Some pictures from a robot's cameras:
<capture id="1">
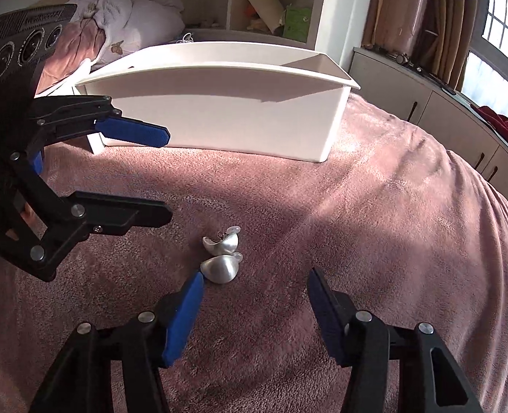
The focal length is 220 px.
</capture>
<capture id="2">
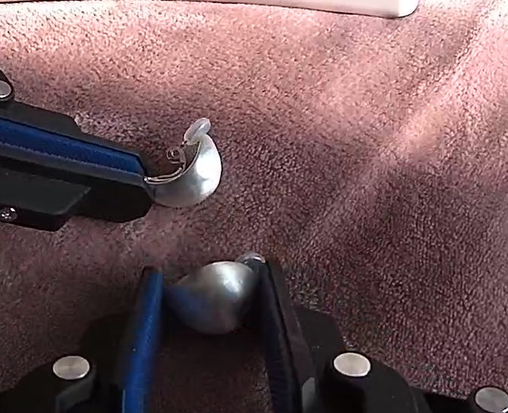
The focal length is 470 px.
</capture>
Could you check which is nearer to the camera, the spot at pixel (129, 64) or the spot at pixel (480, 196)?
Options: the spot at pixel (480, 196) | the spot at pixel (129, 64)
the spot at pixel (480, 196)

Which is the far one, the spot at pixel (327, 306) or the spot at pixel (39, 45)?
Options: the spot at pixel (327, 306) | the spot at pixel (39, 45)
the spot at pixel (39, 45)

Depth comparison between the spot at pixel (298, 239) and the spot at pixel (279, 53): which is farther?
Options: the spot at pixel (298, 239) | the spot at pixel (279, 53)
the spot at pixel (279, 53)

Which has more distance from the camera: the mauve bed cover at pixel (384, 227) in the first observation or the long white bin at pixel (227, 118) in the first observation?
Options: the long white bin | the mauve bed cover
the long white bin

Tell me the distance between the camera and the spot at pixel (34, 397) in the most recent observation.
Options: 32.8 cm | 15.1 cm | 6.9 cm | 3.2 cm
6.9 cm

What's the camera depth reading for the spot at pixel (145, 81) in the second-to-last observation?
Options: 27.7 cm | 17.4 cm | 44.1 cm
17.4 cm

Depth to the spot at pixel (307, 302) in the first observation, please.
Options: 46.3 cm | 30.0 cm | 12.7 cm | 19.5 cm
12.7 cm

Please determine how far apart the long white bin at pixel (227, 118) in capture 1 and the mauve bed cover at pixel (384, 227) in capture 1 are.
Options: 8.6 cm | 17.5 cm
17.5 cm

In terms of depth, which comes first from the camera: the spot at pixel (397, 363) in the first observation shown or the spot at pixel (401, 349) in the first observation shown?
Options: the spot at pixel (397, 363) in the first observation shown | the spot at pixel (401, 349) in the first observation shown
the spot at pixel (401, 349) in the first observation shown

